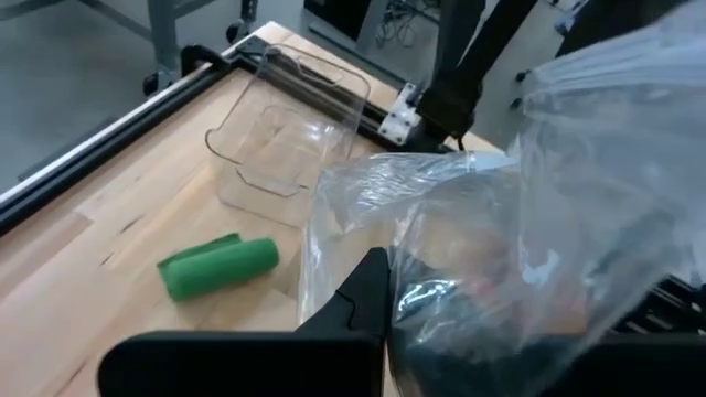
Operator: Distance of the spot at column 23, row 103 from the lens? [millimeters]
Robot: 1403 mm
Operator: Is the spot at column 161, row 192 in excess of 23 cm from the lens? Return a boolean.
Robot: True
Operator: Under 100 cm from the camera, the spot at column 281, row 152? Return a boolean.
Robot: True
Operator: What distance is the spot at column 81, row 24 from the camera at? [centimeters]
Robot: 173.4 cm
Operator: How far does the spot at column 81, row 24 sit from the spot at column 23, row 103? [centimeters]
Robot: 58.1 cm
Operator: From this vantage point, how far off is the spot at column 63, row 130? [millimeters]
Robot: 1387 mm
